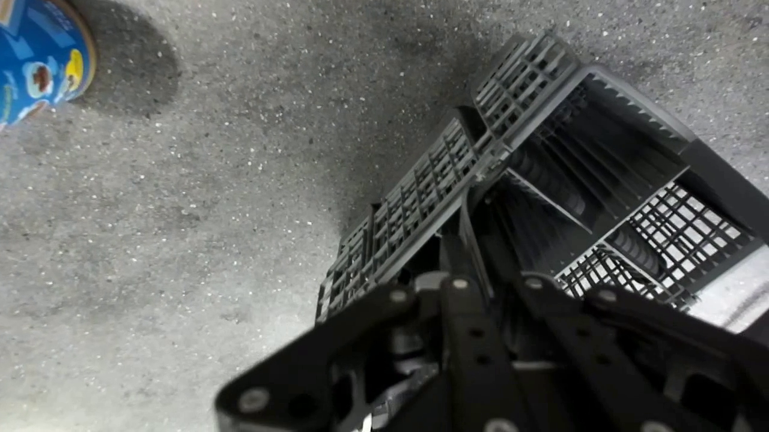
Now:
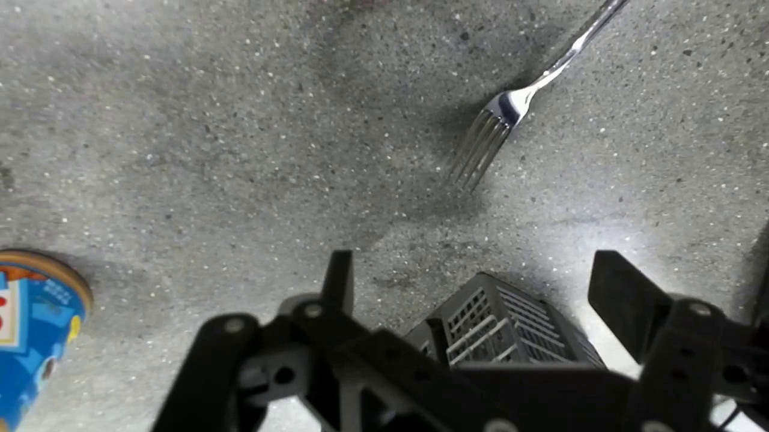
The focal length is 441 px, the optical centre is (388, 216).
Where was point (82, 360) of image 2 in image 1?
[90, 148]
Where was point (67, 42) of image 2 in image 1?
out of view
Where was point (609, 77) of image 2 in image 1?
out of view
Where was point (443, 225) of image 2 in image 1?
out of view
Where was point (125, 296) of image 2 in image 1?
[131, 55]
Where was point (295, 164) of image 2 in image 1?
out of view
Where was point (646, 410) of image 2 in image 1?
on the gripper
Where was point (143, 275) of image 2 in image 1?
[150, 24]
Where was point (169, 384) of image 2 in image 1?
[180, 188]
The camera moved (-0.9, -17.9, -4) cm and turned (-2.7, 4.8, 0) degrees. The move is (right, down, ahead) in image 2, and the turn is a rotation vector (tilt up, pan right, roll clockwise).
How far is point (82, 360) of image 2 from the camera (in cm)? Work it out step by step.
Same point in image 1: (90, 148)
Lens distortion: small
With the camera's turn undone = (90, 148) rotated by (2.7, -4.8, 0) degrees = (30, 121)
Disparity in y = 121 − 360 = -239 px
Pixels from centre = 121 − 216 = -95 px
Depth = (focal length × move down − pixels from centre × move ahead) / disparity = (441 × (-17.9) − (-95) × (-4)) / (-239) = (-7893.9 − 380) / (-239) = -8273.9 / (-239) = 34.6 cm
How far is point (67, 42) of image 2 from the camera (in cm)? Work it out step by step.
Same point in image 1: out of view, so can't triangulate
Depth ≈ 22.6 cm
